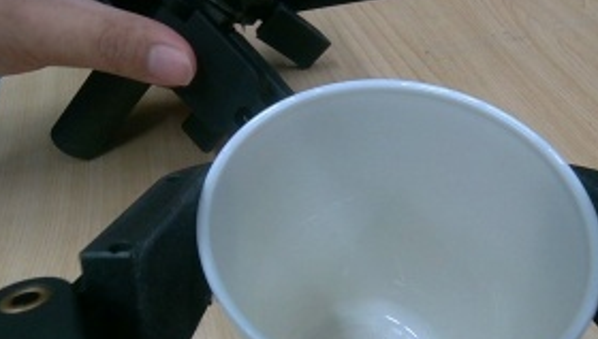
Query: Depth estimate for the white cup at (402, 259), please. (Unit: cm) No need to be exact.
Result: About 13 centimetres
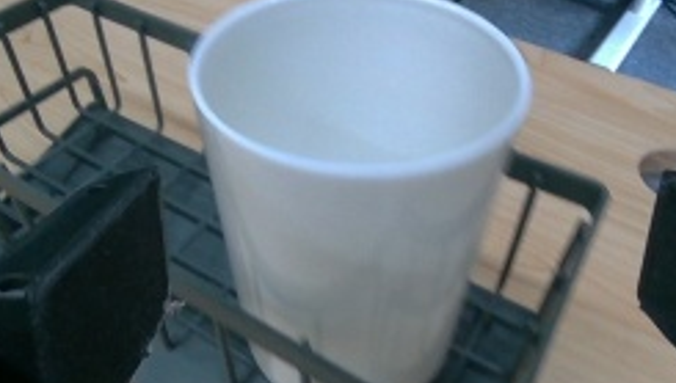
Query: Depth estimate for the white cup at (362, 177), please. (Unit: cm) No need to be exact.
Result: About 11 centimetres
